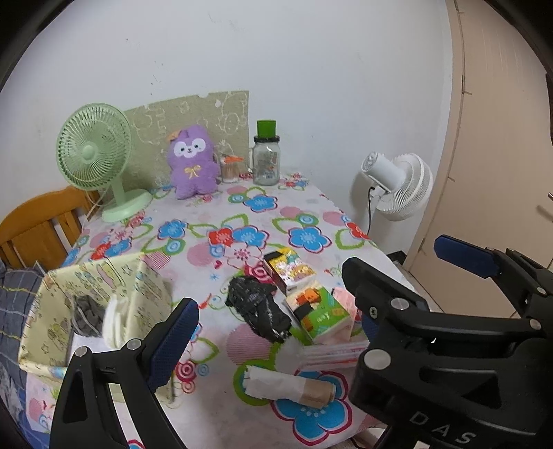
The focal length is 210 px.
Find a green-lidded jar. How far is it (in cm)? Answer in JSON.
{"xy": [265, 152], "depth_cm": 53.8}
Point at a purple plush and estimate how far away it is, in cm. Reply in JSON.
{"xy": [193, 165], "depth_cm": 51.0}
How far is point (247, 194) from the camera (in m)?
0.553
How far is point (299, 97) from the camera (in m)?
0.587
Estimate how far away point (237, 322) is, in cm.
25.8
